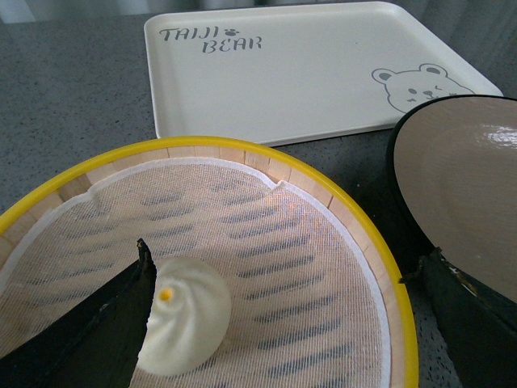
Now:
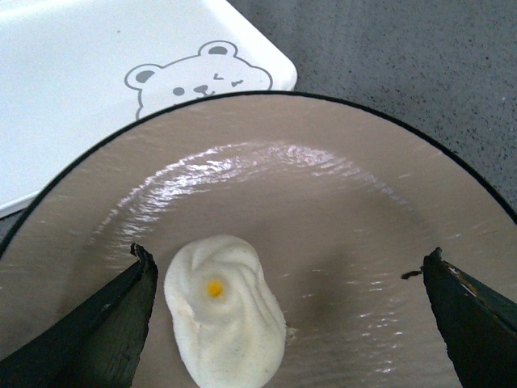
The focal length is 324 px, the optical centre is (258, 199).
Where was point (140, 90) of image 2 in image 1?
[384, 84]
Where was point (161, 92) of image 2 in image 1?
[400, 89]
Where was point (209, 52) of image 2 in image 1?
[427, 70]
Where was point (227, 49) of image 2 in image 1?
[440, 71]
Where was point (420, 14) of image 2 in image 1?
out of view
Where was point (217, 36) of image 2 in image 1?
[430, 61]
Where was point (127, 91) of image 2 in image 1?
[376, 83]
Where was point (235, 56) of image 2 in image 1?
[447, 76]
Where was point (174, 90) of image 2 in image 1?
[409, 90]
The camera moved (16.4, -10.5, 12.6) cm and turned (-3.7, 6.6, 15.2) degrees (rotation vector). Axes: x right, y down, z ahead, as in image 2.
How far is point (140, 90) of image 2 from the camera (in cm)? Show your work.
In image 1: (384, 84)
Lens distortion: small
Corrected for the turn = (384, 84) rotated by (3.7, -6.6, -15.2) degrees = (309, 40)
Parallax in x = 309 - 140 = 169 px
Pixels from centre = 309 - 258 = 51 px
Depth = (focal length · move right - pixels from centre · move ahead) / parallax = (324 · 16.4 - 51 · 12.6) / 169 = (5313.6 - 642.6) / 169 = 4671 / 169 = 27.6 cm
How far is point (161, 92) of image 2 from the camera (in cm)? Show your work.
In image 1: (400, 89)
Lens distortion: small
Corrected for the turn = (400, 89) rotated by (3.7, -6.6, -15.2) degrees = (326, 41)
Parallax in x = 326 - 161 = 165 px
Pixels from centre = 326 - 258 = 68 px
Depth = (focal length · move right - pixels from centre · move ahead) / parallax = (324 · 16.4 - 68 · 12.6) / 165 = (5313.6 - 856.8) / 165 = 4456.8 / 165 = 27.0 cm
